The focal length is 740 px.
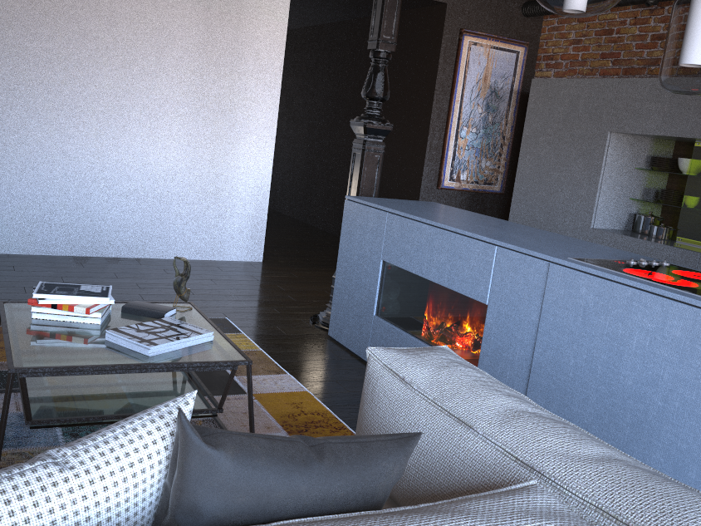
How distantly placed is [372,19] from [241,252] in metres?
2.56

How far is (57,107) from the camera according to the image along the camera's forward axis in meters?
5.33

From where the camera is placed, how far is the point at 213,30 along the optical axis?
5.74 m

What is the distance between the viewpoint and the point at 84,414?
238 cm

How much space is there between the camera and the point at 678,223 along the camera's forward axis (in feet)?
17.6

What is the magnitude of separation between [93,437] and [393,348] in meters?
1.04

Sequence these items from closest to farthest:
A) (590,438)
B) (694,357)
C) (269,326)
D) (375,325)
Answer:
(590,438) → (694,357) → (375,325) → (269,326)

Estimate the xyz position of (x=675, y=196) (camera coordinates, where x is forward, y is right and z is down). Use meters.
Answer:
(5.51, 2.38, -0.49)

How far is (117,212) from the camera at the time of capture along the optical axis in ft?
18.7

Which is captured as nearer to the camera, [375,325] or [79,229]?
[375,325]

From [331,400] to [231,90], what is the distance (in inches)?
133

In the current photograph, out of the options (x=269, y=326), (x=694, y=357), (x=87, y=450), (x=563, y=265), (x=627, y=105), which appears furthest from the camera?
(x=627, y=105)

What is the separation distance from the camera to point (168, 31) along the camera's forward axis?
5577 mm

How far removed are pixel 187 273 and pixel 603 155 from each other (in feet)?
12.2

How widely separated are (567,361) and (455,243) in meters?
0.80

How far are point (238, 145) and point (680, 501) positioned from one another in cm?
518

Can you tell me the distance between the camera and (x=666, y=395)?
2.29m

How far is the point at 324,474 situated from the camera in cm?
116

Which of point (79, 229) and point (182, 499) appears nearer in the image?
point (182, 499)

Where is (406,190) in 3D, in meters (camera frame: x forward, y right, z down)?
(7.15, 0.54, -0.70)

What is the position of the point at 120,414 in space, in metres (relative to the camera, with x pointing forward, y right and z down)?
(2.36, -0.74, 0.49)

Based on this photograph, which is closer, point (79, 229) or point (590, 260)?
point (590, 260)

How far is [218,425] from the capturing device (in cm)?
289
